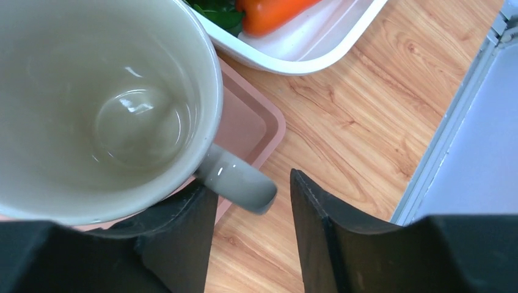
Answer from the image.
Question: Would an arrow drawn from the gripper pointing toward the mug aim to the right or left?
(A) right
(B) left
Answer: (B)

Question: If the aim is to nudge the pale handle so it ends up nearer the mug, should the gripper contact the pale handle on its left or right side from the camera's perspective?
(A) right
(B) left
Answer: (A)

